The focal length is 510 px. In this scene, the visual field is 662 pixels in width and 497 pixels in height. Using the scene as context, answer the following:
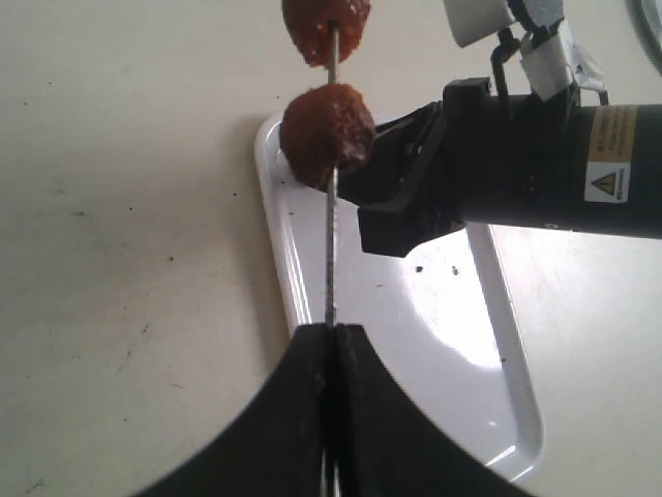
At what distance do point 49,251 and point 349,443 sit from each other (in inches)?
7.55

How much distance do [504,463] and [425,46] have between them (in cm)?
32.4

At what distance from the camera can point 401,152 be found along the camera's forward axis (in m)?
0.241

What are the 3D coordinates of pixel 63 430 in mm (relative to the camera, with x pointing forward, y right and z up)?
(211, -109, -84)

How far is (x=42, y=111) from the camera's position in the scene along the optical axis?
237mm

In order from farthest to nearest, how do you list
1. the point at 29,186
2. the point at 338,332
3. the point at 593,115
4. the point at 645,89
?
the point at 645,89
the point at 29,186
the point at 593,115
the point at 338,332

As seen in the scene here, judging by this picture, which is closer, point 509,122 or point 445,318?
point 509,122

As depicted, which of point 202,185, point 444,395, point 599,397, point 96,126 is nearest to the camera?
point 96,126

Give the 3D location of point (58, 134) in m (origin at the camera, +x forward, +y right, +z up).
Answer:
(0.238, -0.125, 0.042)

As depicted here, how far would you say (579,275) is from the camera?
1.570ft

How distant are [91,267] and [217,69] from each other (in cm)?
13.6

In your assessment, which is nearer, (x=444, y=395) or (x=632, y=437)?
(x=444, y=395)

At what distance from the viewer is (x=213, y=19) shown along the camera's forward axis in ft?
1.007

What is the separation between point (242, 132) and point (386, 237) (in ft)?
0.434

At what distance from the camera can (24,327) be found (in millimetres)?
212

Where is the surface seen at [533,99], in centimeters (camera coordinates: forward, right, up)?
(20.9, 8.3, 5.1)

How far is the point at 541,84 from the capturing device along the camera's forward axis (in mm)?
201

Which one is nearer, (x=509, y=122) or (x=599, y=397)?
(x=509, y=122)

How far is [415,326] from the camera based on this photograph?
0.338 m

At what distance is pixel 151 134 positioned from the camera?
10.43 inches

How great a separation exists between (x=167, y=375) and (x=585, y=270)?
40.5cm

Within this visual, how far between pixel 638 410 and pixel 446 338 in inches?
10.36

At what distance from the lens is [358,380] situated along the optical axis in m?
0.089
